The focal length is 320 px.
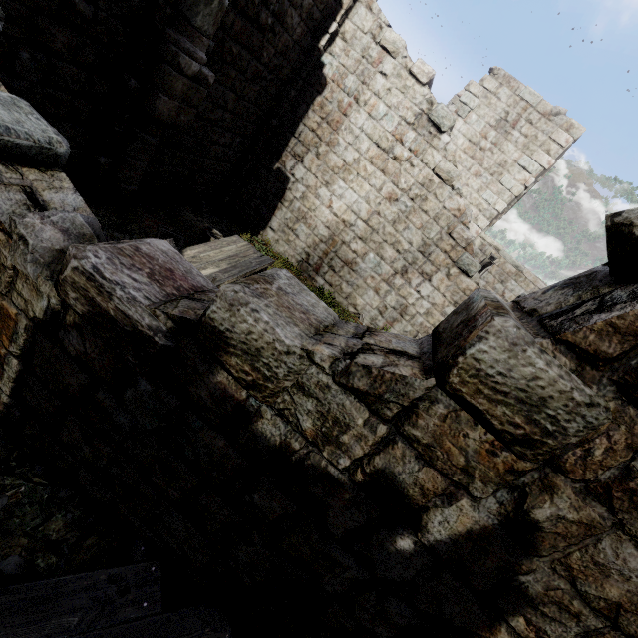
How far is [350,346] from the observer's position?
198 centimetres

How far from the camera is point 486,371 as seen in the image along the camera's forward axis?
155 cm

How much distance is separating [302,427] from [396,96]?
10475mm

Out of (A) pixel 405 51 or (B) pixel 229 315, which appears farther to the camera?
(A) pixel 405 51

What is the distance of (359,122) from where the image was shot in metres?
9.73

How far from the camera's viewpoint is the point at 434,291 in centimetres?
1040

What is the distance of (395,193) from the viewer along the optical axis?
32.6 feet

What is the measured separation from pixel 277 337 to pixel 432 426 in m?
0.99

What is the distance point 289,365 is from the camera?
186 cm

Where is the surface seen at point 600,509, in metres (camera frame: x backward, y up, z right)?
(-1.62, -0.97, 1.43)

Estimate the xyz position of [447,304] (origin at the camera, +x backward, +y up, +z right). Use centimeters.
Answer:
(-1039, 47, 417)

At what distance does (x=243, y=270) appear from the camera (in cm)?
694

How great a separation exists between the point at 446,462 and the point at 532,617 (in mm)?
1143

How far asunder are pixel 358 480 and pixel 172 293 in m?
1.83

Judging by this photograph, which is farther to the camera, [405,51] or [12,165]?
[405,51]

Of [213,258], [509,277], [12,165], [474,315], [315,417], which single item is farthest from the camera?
[509,277]

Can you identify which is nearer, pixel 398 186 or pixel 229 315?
pixel 229 315

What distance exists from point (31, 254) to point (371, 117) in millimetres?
9945

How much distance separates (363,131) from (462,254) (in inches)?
191

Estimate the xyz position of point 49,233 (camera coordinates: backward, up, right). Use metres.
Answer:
(-2.28, 0.61, -1.93)

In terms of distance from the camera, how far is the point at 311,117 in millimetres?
10109

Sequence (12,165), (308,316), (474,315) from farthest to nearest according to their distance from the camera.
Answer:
1. (12,165)
2. (308,316)
3. (474,315)

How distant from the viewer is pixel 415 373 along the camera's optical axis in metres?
1.76
